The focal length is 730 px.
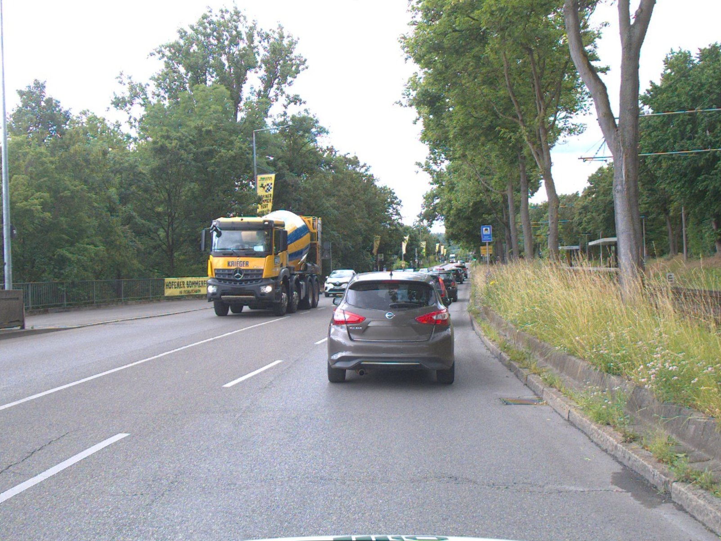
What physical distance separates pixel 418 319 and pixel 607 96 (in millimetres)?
5615

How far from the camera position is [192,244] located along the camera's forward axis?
51484 mm

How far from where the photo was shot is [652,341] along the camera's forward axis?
23.6 ft

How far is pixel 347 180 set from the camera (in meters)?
76.5

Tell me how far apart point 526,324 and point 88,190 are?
24.2 meters

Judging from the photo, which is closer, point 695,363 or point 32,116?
point 695,363

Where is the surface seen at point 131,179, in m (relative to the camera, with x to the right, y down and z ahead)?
(-12.63, -4.79, 39.96)

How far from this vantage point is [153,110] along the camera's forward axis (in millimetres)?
50948

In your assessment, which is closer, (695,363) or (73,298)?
(695,363)

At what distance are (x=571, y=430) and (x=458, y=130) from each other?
18.6m

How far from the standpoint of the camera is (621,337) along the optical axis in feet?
28.3

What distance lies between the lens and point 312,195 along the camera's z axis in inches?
2324

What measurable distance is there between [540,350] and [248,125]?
152 feet

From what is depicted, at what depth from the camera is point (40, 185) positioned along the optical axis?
100 ft

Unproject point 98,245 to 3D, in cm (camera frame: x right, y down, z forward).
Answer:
(-1218, -112, 3365)

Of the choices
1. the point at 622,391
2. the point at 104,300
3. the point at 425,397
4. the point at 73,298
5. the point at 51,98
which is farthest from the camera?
the point at 51,98

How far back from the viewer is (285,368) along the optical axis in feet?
38.3

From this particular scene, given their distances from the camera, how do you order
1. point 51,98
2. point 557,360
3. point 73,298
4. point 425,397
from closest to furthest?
point 425,397, point 557,360, point 73,298, point 51,98

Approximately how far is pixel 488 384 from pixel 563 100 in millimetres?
13282

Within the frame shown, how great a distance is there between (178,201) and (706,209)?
108ft

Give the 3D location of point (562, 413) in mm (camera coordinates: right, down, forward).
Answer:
(2206, 1488, 8004)

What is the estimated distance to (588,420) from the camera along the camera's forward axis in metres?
7.22

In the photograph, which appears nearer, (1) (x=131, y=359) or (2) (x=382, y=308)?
(2) (x=382, y=308)
